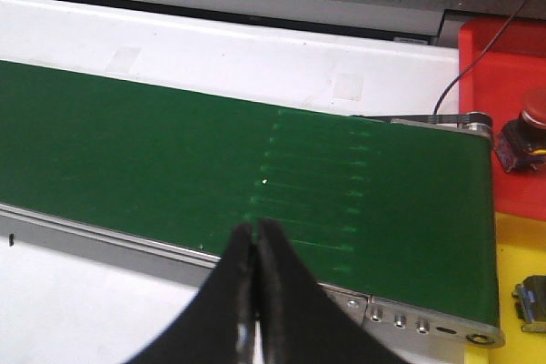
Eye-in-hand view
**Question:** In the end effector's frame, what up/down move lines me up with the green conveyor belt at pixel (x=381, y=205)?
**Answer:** 9.0 cm down.

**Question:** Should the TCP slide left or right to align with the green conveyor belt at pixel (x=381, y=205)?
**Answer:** Right.

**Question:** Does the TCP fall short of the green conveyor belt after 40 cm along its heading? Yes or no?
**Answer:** No.

